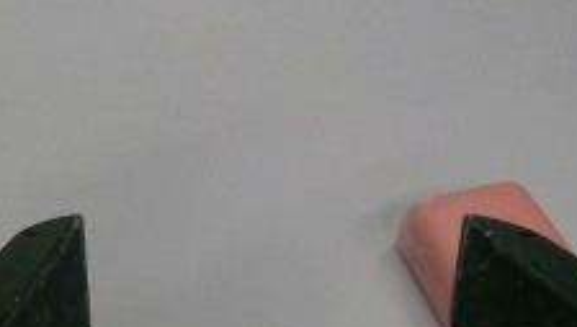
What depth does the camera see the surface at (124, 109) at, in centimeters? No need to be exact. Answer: 28 centimeters
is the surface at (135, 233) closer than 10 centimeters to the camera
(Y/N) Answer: N
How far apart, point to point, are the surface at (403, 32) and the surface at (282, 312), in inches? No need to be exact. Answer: 8 inches
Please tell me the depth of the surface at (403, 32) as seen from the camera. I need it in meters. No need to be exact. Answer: 0.35 meters
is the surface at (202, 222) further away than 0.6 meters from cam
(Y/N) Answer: N
